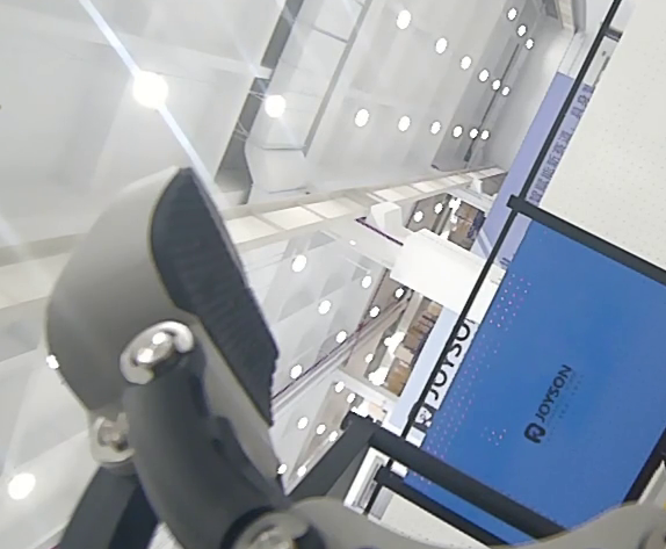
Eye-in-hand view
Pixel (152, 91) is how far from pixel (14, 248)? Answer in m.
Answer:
2.576
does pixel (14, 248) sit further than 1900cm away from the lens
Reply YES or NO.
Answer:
NO
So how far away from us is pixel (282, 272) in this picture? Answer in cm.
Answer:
1099.7
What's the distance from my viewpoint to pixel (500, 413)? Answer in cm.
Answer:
249.1
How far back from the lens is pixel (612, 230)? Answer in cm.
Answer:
212.3
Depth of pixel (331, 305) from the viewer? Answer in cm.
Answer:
1185.5
